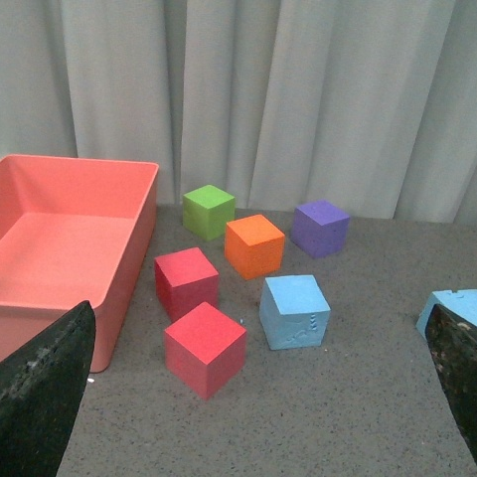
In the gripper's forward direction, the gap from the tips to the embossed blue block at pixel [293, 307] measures 26 centimetres.
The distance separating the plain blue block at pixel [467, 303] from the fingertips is 43 centimetres.
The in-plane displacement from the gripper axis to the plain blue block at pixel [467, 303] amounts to 26 centimetres right and 21 centimetres down.
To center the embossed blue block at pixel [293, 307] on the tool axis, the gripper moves 7 centimetres right and 21 centimetres down.
